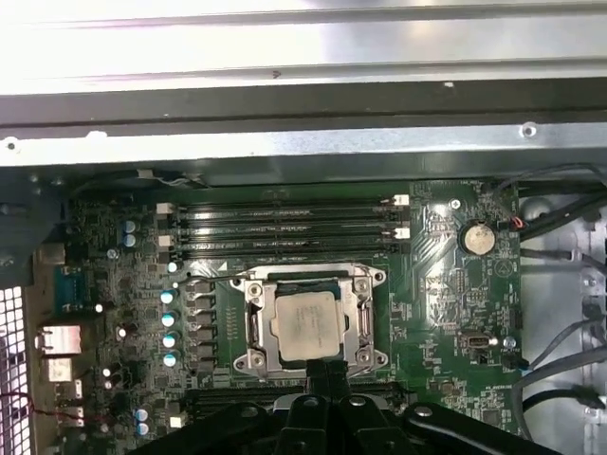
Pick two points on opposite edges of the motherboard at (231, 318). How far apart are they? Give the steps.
Actual span ≈ 30.2 cm
Endpoints: (45, 324), (520, 309)
Span in pixels = √((520 - 45)² + (324 - 309)²) = 475 px
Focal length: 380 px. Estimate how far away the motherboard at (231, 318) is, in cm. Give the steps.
Depth = focal length · actual span / span in pixels = 380 · 30.2 / 475 = 24.2 cm
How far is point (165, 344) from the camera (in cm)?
24.2
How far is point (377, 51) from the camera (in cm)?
27.2
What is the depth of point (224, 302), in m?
0.249
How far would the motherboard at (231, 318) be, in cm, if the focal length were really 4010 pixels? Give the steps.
Depth = focal length · actual span / span in pixels = 4010 · 30.2 / 475 = 255.0 cm
